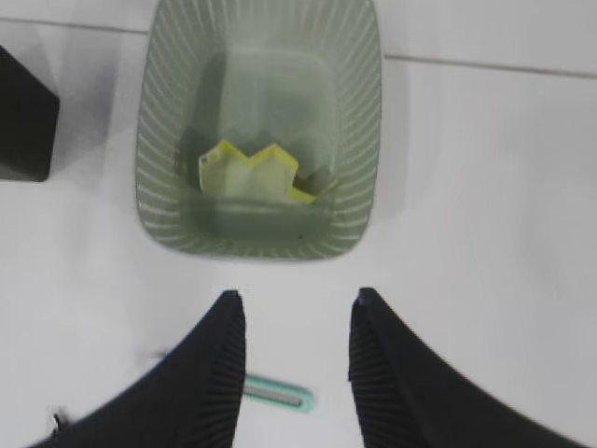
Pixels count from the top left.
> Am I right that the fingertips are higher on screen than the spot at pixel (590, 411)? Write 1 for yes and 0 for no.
1
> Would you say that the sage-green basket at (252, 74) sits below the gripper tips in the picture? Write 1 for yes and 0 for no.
0
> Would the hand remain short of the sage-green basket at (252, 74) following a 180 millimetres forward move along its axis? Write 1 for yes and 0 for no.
1
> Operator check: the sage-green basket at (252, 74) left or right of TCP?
left
